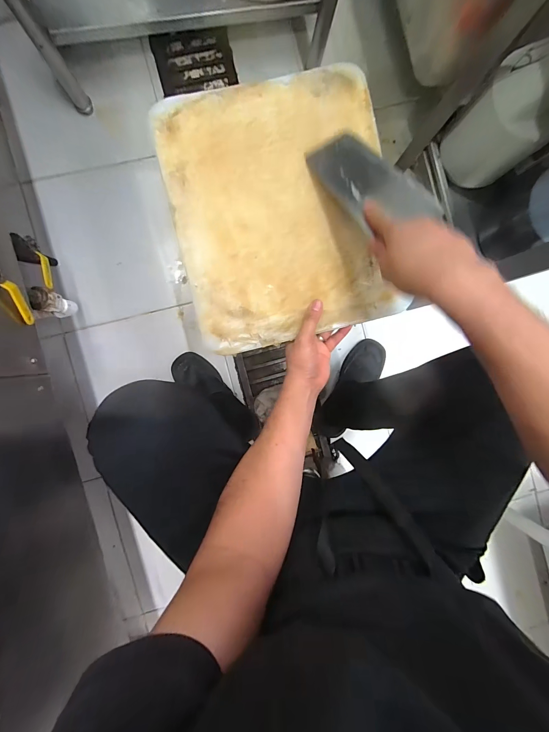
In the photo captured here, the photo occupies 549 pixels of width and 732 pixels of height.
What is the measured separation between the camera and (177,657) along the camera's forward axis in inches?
7.51

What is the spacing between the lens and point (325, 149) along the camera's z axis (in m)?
0.457

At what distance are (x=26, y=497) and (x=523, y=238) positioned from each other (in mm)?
953

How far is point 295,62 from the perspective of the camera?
2.626ft

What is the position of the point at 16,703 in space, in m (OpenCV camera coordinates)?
(-0.241, 0.315, 0.282)

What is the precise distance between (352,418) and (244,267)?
0.478 meters

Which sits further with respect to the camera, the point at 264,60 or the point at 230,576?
the point at 264,60

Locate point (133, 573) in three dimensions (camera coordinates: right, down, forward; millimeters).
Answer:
(-387, 572, 830)

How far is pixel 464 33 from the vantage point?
541 mm

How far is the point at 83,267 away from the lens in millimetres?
779

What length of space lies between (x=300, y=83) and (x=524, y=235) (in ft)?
1.742

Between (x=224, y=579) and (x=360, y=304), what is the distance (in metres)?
0.398

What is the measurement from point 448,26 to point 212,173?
1.811ft

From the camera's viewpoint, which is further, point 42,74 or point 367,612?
point 42,74

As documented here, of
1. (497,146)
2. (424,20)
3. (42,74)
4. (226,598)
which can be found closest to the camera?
(226,598)

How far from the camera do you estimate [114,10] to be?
0.606 m

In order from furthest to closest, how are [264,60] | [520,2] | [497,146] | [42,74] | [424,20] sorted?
1. [264,60]
2. [42,74]
3. [424,20]
4. [497,146]
5. [520,2]

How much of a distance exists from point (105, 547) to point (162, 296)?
2.299 ft

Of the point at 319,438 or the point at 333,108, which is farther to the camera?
the point at 319,438

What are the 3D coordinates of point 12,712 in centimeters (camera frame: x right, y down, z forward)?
(-23.9, 31.7, 27.6)

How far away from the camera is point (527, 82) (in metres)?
0.438

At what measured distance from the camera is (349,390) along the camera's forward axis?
769 millimetres

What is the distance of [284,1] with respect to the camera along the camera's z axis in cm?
65.4
